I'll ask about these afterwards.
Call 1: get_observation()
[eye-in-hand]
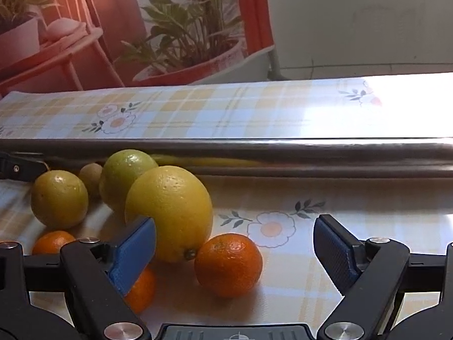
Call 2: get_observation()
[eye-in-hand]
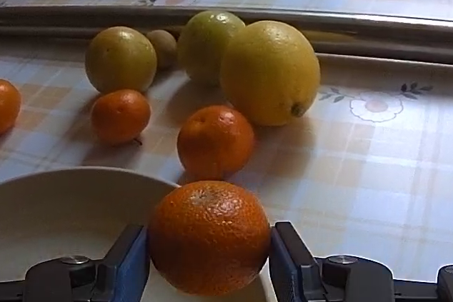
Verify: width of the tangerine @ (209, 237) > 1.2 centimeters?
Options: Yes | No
Yes

